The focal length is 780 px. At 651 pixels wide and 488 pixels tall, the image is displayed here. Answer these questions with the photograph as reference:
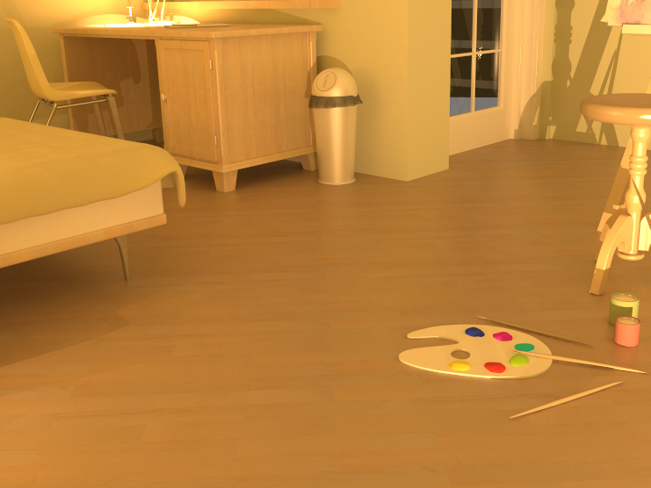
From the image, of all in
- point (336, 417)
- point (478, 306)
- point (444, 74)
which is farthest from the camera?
point (444, 74)

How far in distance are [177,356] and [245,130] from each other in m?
1.83

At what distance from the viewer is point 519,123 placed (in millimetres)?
4633

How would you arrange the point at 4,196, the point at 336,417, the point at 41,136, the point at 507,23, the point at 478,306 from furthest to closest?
the point at 507,23 > the point at 41,136 > the point at 478,306 > the point at 4,196 > the point at 336,417

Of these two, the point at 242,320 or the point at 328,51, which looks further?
the point at 328,51

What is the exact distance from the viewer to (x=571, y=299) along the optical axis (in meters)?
2.24

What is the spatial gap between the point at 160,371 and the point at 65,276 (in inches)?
32.5

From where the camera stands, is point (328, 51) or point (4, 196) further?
point (328, 51)

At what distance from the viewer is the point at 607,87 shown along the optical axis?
4.33 metres

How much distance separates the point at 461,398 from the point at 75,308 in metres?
1.18

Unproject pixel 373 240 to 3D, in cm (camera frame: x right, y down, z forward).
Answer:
(18, -1, 282)

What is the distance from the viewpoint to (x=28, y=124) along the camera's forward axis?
288cm

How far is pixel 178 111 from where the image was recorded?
3660 mm

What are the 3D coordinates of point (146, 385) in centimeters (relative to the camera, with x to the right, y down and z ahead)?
(-41, 33, 182)

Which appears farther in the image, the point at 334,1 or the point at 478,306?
the point at 334,1

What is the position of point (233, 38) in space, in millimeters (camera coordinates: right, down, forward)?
(-411, -918, 3452)

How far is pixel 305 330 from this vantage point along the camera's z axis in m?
2.09

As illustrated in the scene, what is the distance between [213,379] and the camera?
6.05ft

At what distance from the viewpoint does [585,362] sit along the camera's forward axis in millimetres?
1848

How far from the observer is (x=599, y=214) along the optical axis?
3067mm

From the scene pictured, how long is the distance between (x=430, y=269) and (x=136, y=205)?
0.95m

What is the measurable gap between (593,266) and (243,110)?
1.78m

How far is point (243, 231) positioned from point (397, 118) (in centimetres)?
107
